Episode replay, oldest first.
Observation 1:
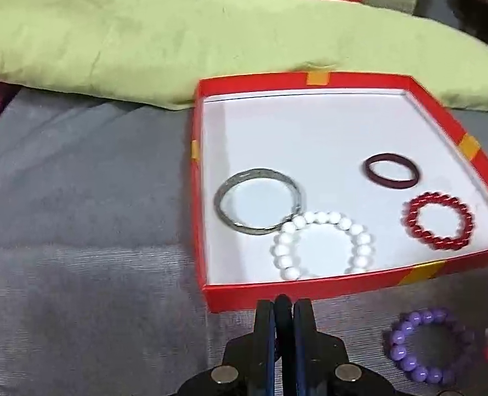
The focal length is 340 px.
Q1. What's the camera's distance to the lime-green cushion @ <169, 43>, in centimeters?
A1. approximately 35.1 centimeters

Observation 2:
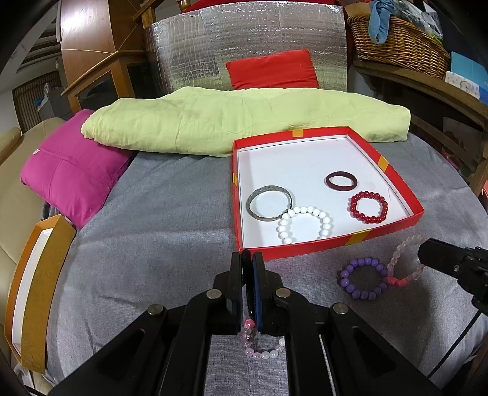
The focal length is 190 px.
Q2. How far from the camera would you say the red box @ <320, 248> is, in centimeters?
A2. approximately 19.7 centimeters

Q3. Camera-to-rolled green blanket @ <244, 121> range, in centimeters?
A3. approximately 37.5 centimeters

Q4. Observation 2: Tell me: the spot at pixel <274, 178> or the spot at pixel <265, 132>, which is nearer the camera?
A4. the spot at pixel <274, 178>

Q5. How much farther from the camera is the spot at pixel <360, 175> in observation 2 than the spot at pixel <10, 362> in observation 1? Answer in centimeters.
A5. 11.2 centimeters

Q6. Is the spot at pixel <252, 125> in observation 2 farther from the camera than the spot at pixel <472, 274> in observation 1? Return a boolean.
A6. true

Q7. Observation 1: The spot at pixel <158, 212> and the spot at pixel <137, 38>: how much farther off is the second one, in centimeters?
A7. approximately 8.2 centimeters

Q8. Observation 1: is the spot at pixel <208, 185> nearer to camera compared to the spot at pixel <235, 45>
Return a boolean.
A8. true

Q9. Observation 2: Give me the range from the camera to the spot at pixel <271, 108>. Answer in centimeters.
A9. approximately 38.3 centimeters

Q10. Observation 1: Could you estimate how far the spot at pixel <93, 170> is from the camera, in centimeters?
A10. approximately 29.7 centimeters

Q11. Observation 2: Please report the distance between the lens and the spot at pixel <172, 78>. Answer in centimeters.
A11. approximately 75.0 centimeters

